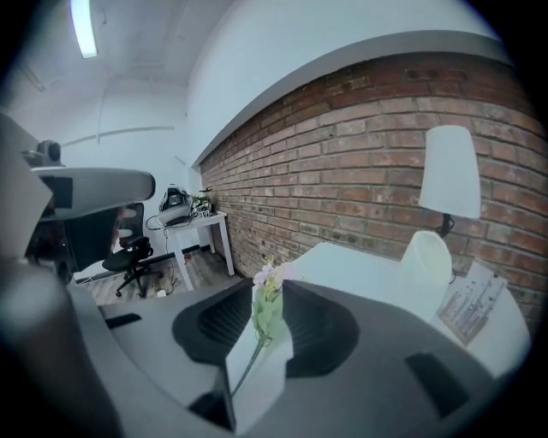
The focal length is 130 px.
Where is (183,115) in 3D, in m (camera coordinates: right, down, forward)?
(-1.386, -1.695, 1.561)

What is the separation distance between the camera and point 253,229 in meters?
0.971

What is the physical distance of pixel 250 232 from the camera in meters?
1.011

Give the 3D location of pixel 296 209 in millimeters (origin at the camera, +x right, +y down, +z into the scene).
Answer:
(140, -43, 623)

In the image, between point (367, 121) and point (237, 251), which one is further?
point (237, 251)

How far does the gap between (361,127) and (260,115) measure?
1.888ft

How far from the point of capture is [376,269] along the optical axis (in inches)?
12.50

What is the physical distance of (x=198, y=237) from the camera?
209.3 centimetres

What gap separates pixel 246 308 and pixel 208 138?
1.256 meters

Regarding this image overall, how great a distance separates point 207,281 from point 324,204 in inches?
58.70

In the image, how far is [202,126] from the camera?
1033mm

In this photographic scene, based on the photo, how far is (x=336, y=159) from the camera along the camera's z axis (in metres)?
0.427

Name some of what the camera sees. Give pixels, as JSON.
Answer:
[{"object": "flowers", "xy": [267, 295]}]

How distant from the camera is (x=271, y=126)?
618 mm

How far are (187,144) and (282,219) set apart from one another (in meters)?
1.933

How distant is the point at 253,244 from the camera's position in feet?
3.315

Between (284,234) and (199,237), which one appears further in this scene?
(199,237)

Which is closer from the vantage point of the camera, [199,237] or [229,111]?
[229,111]
